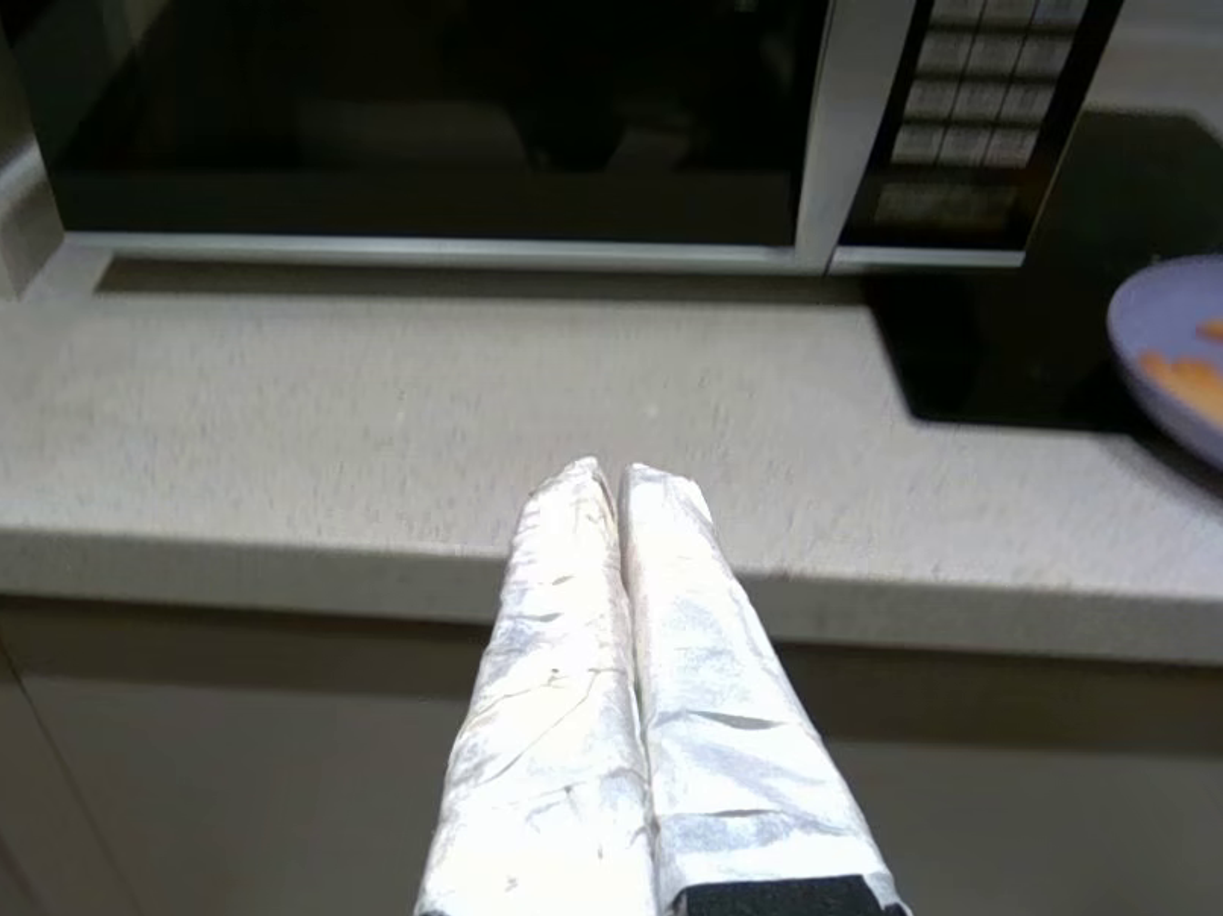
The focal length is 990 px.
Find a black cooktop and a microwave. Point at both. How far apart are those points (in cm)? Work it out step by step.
Black cooktop: at (997, 338), depth ≈ 47.9 cm
Microwave: at (809, 138), depth ≈ 44.7 cm
Gap in the image plane ≈ 13.2 cm
Depth gap = 47.9 − 44.7 = 3.2 cm
Straight-line distance = √(gap in the image plane² + depth gap²) = √(13.2² + 3.2²) = 13.6 cm
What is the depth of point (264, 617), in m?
0.419
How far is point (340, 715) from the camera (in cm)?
45.9
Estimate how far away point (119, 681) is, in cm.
45.8
